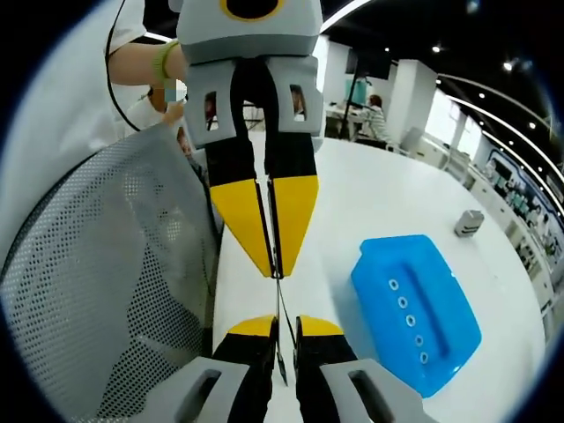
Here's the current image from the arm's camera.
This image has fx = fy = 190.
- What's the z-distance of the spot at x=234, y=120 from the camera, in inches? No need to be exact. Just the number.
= 3
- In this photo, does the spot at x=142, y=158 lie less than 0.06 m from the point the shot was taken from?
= No.
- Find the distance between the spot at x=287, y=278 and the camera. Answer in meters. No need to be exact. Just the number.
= 0.19
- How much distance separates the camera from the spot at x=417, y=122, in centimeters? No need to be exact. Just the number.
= 275
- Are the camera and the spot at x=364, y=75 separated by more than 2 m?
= No.
